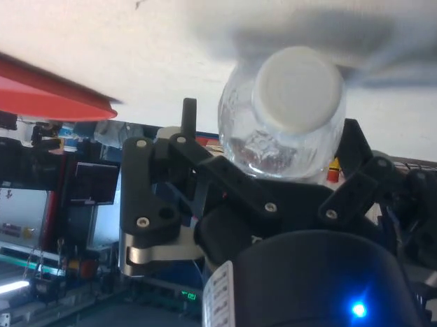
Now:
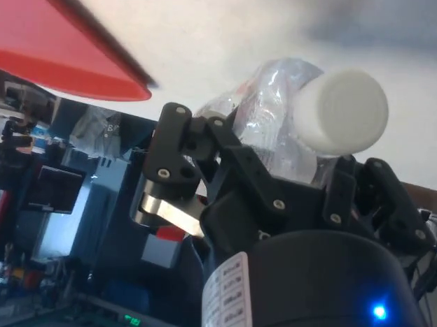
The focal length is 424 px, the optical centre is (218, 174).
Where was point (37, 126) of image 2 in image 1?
[63, 128]
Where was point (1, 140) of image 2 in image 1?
[31, 145]
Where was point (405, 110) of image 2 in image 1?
[348, 108]
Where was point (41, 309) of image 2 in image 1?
[101, 295]
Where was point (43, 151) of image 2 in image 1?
[75, 149]
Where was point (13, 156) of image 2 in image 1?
[46, 159]
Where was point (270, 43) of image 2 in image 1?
[183, 70]
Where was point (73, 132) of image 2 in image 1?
[96, 129]
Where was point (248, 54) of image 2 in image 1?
[173, 78]
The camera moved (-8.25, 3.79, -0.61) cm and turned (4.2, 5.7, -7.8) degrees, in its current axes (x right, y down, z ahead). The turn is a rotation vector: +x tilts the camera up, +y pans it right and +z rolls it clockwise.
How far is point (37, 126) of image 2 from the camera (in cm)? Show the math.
In image 1: (63, 128)
Lens distortion: small
Corrected for the turn = (63, 128) rotated by (-4.2, -5.7, 7.8) degrees = (21, 134)
Disparity in x = 21 - 37 = -16 px
Pixels from centre = 21 - 218 = -197 px
Depth = (focal length × move right - pixels from centre × move ahead) / disparity = (424 × (-8.25) - (-197) × (-0.61)) / (-16) = (-3498 - 120.17) / (-16) = -3618.17 / (-16) = 226.1 cm
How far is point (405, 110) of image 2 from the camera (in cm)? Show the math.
In image 1: (348, 108)
Lens distortion: small
Corrected for the turn = (348, 108) rotated by (-4.2, -5.7, 7.8) degrees = (308, 156)
Disparity in x = 308 - 405 = -97 px
Pixels from centre = 308 - 218 = 90 px
Depth = (focal length × move right - pixels from centre × move ahead) / disparity = (424 × (-8.25) - 90 × (-0.61)) / (-97) = (-3498 - (-54.9)) / (-97) = -3443.1 / (-97) = 35.5 cm
